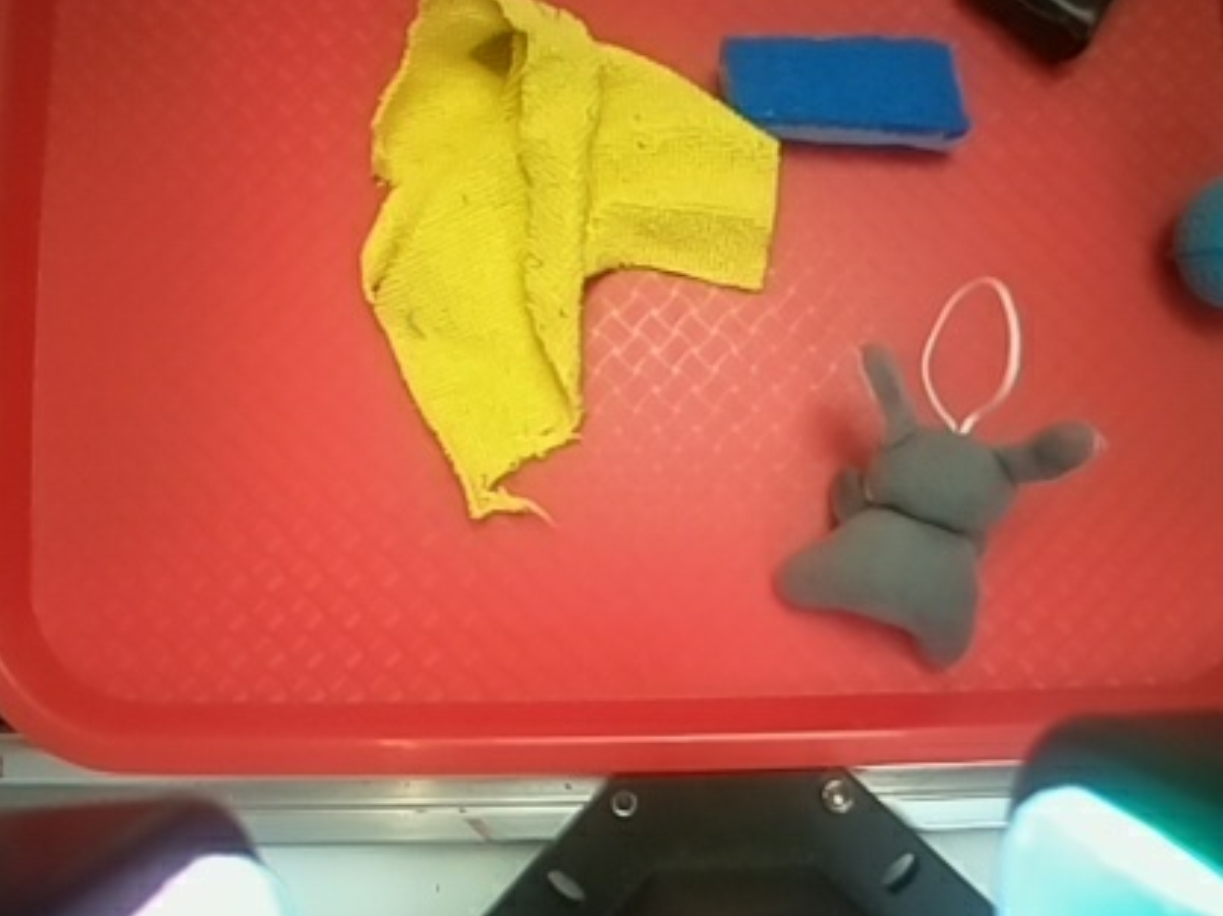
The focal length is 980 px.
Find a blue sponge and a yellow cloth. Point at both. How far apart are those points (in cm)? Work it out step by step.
Blue sponge: pixel (850, 86), depth ≈ 27.8 cm
Yellow cloth: pixel (534, 228), depth ≈ 26.9 cm
Gap across the image ≈ 10.0 cm
Depth gap = 27.8 - 26.9 = 0.9 cm
Straight-line distance = √(gap across the image² + depth gap²) = √(10.0² + 0.9²) = 10.0 cm
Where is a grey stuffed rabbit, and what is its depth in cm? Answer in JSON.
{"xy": [917, 522], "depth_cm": 25.5}
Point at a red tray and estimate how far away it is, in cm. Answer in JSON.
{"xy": [30, 390], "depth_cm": 28.7}
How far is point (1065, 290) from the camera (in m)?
0.294
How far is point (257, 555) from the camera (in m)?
0.286
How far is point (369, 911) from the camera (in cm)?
28.4
